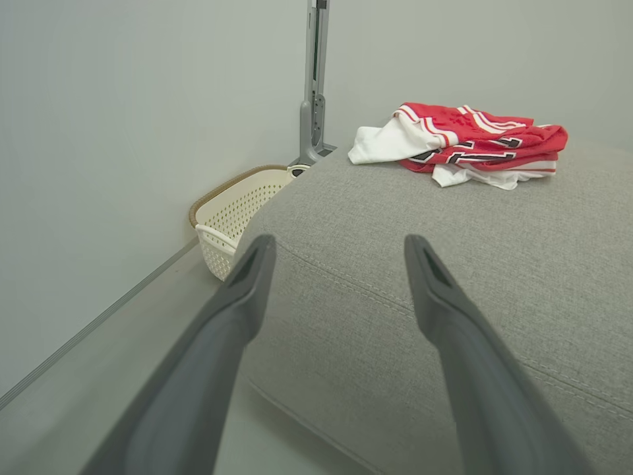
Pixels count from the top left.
**Estimate how far the spot at (454, 258) lies from the garment seen at (469, 142) in the physical scene. [inches]**
5.5 in

**Estimate how far the spot at (424, 207) lies from the spot at (609, 443) in the physical scene. [inches]**
8.5 in

**Estimate how far the spot at (225, 61) lies from the spot at (586, 72) in the physical scene. [inches]**
30.3 in

**Estimate how far the spot at (461, 405) lies from the spot at (147, 345) in the physical scene. [inches]**
24.4 in

**In terms of distance from the camera, by what margin does the spot at (586, 72) exceed the spot at (424, 207)? [inches]**
13.7 in

**i need the depth for the garment seen at (469, 142)
[inches]**
12.9 in

